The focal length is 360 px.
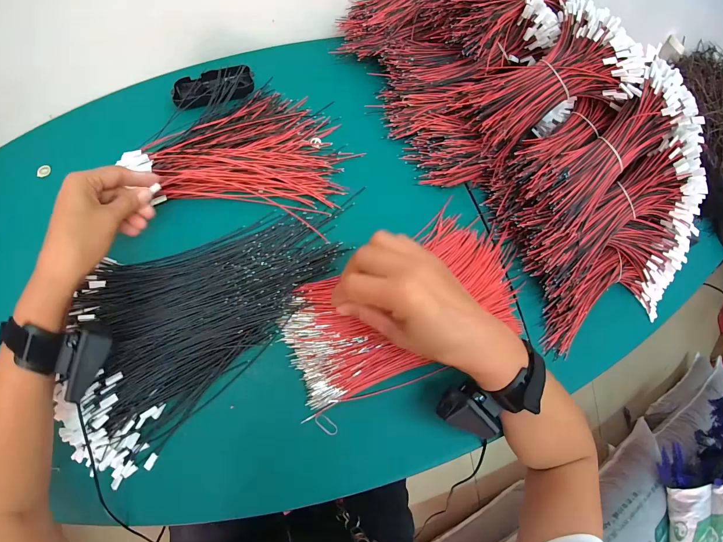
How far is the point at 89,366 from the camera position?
21.6 centimetres

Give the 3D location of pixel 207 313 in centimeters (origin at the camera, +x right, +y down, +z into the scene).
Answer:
(-13.8, 3.9, 30.0)

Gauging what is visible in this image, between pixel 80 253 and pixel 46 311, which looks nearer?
pixel 46 311

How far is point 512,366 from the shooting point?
260 mm

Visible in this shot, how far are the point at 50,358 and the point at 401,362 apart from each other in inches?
11.74

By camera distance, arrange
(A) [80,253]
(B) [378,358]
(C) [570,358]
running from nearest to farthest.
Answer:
(A) [80,253]
(B) [378,358]
(C) [570,358]

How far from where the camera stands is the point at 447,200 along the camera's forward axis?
1.339 feet

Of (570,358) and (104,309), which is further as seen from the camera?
(570,358)

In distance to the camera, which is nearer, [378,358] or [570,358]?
[378,358]

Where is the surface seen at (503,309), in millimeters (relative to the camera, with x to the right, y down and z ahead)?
(153, 39, 358)

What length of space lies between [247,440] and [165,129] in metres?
0.360

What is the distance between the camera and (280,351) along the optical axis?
12.59 inches

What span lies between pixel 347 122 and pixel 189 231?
0.768 feet

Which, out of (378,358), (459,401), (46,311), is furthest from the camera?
(378,358)

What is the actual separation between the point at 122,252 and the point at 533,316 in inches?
18.14

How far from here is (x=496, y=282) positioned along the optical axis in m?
0.368

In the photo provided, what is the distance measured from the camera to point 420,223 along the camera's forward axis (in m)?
0.391

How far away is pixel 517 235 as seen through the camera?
397 mm

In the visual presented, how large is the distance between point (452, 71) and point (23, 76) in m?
0.700

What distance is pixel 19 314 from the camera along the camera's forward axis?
0.542 ft

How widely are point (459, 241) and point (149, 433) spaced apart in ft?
1.226

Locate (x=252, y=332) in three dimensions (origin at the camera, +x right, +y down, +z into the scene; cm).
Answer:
(-9.9, 5.7, 31.4)

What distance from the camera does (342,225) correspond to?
1.225ft
